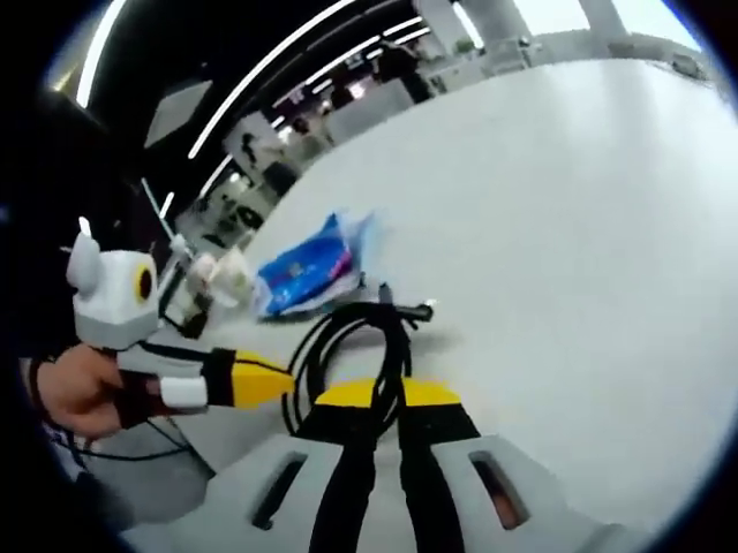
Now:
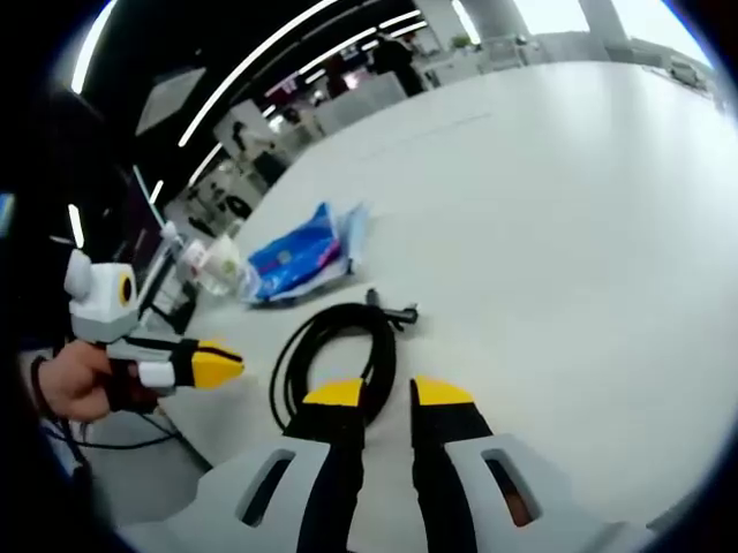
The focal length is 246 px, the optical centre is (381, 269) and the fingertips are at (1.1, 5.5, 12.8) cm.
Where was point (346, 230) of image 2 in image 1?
[358, 242]
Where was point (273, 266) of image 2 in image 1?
[284, 279]
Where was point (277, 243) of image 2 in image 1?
[288, 255]
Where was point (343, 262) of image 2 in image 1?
[354, 275]
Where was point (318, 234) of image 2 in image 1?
[329, 245]
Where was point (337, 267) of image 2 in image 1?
[349, 281]
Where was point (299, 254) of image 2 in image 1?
[310, 266]
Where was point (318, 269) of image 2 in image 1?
[330, 281]
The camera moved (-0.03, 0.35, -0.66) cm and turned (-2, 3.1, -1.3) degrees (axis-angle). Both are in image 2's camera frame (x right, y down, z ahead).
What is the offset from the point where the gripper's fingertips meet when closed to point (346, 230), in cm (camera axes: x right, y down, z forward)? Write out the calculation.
In image 1: (358, 242)
Lens distortion: small
Without the rotation = (358, 242) rotated by (2, -3.1, 1.3) degrees = (345, 232)
Disparity in y = 232 - 230 = 2 px, too small to triangulate
Depth ≈ 24.2 cm
Right of the camera = (x - centre x) · depth / focal length = (346 - 381) · 24.2 / 246 = -3.4 cm
Down from the camera = (y - centre y) · depth / focal length = (230 - 269) · 24.2 / 246 = -3.8 cm
From the fingertips = (right, down, depth) - fingertips = (-3.4, -3.8, 24.2) - (1.1, 5.5, 12.8) = (-4.5, -9.3, 11.4) cm
If I closed now, would that point be between the fingertips? no
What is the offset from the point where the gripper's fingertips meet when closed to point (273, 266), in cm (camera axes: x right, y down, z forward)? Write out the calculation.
In image 1: (284, 279)
Lens distortion: small
Without the rotation = (284, 279) rotated by (2, -3.1, 1.3) degrees = (268, 268)
Disparity in x = 268 - 273 = -5 px, too small to triangulate
Depth ≈ 29.1 cm
Right of the camera ≈ -13.7 cm
Down from the camera ≈ -0.4 cm
From the fingertips = (right, down, depth) - fingertips = (-13.7, -0.4, 29.1) - (1.1, 5.5, 12.8) = (-14.8, -5.9, 16.3) cm
If I closed now, would that point be between the fingertips? no
